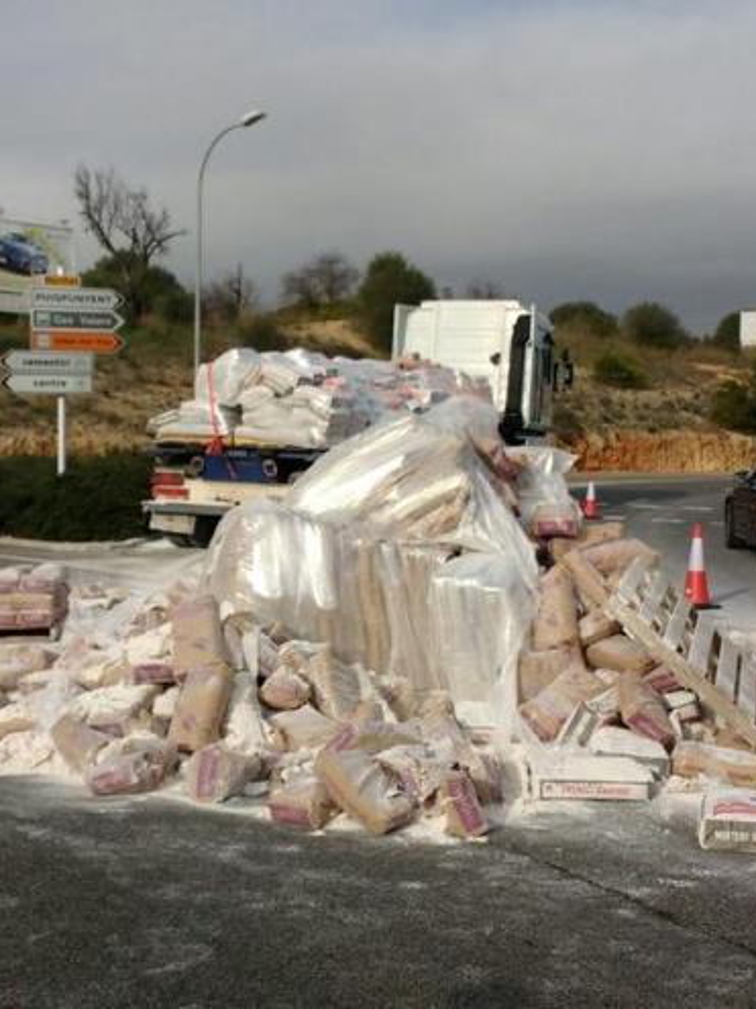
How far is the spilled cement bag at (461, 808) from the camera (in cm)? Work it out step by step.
Opposite edges: (449, 769), (475, 839)
True span: about 31.6 cm
Span in the image = sqrt((475 - 449)^2 + (839 - 769)^2) = 75 px
Focal length: about 1420 px
Distance = focal length * true span / span in the image = 1420 * 31.6 / 75 = 598.3 cm
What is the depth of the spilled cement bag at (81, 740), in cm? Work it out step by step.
Opposite edges: (53, 723), (97, 757)
True span: about 27.6 cm
Span in the image = sqrt((97 - 53)^2 + (757 - 723)^2) = 56 px
Distance = focal length * true span / span in the image = 1420 * 27.6 / 56 = 699.9 cm
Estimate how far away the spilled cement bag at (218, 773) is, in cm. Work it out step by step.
Opposite edges: (182, 770), (263, 770)
True span: about 37.5 cm
Span in the image = 263 - 182 = 81 px
Distance = focal length * true span / span in the image = 1420 * 37.5 / 81 = 657.4 cm
